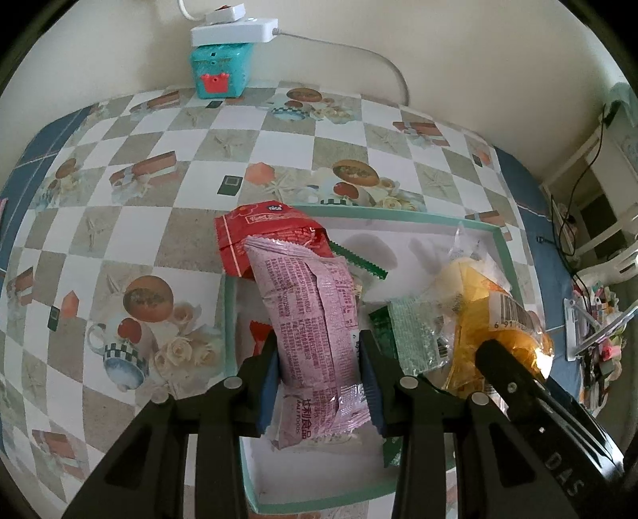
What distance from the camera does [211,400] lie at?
2.62 inches

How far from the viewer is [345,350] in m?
0.105

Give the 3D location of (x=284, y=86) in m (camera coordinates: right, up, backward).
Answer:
(-0.053, 0.292, -0.297)

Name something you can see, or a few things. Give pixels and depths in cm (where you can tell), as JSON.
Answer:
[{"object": "white power strip", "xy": [233, 32]}, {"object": "checkered tablecloth", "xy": [159, 223], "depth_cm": 19.1}, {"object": "pink snack packet", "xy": [314, 327], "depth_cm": 10.2}]

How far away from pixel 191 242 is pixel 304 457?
19.8 cm

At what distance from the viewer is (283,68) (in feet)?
0.927

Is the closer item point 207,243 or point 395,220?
point 207,243

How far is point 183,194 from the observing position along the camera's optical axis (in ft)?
0.673

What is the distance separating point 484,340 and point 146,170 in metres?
0.340

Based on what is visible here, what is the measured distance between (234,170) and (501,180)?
0.430 metres

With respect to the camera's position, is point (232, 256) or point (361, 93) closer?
point (232, 256)

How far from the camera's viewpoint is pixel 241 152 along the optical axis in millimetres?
234

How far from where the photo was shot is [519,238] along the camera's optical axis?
0.919ft

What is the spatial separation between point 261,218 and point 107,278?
0.535ft

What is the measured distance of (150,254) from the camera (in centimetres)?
18.0

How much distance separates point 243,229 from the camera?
0.142m

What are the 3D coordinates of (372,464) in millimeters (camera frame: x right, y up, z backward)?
(44, -154, -152)

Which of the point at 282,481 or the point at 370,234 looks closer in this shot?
the point at 282,481
